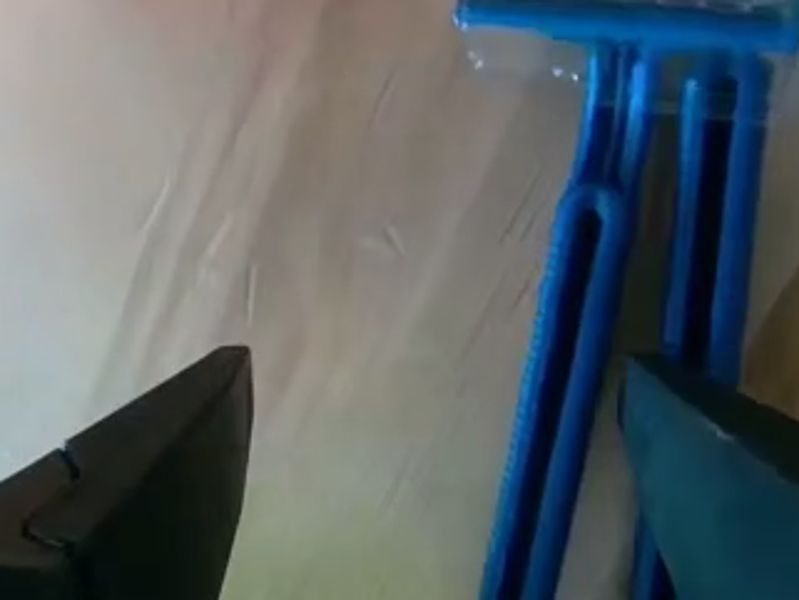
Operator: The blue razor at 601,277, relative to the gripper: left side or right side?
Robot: Right
